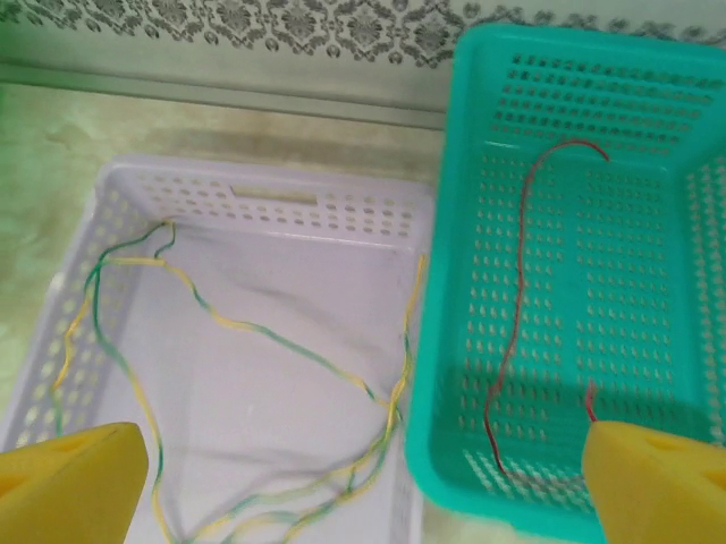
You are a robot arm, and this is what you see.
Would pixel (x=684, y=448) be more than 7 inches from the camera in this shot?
no
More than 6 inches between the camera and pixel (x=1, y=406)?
yes
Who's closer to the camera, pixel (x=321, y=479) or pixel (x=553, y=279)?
pixel (x=321, y=479)
